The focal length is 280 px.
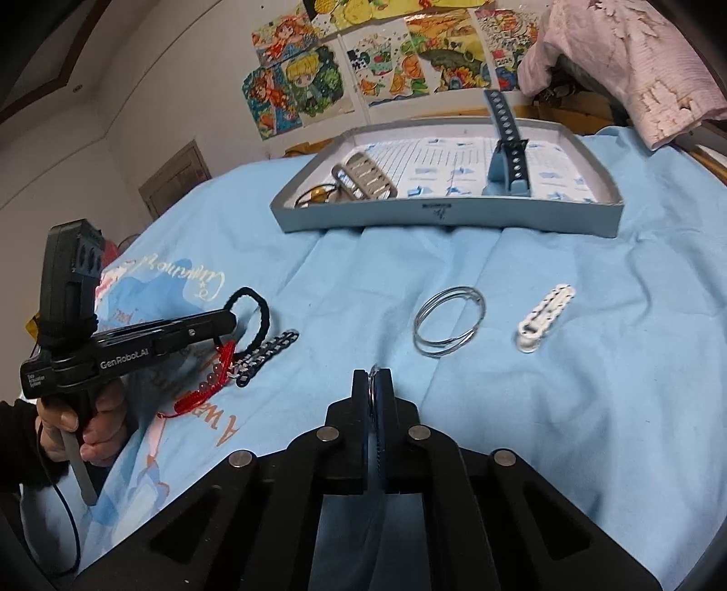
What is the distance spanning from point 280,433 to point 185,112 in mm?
1833

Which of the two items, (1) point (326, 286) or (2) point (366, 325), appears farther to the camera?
(1) point (326, 286)

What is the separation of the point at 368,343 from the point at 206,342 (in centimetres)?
14.5

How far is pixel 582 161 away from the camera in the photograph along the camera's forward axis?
0.219 meters

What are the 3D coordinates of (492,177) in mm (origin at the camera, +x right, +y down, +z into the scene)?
(116, -118, 217)

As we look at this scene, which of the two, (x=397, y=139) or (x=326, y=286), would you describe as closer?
(x=326, y=286)

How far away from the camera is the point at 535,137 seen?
29.9cm

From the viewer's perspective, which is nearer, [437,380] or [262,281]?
[437,380]

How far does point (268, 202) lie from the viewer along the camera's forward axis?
0.353m

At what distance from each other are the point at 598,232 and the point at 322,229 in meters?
0.263

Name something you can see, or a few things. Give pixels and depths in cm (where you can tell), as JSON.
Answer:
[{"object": "red beaded cord bracelet", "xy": [210, 380]}, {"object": "grey slotted hair clip", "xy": [361, 177], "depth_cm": 22.7}, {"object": "shallow grey-blue cardboard box lid", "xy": [445, 213], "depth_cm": 21.2}, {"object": "silver coiled wire bangle", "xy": [450, 320]}, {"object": "blue perforated watch strap", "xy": [507, 150], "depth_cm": 16.3}]

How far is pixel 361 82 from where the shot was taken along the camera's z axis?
866 millimetres

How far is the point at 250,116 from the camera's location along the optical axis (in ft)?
3.480

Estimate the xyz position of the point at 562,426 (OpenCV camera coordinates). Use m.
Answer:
(0.076, 0.046, 0.080)

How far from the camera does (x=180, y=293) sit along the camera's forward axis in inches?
10.58

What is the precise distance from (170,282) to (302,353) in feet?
0.785

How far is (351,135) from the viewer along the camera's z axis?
1.338ft

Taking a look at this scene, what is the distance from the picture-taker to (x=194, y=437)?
5.16 inches
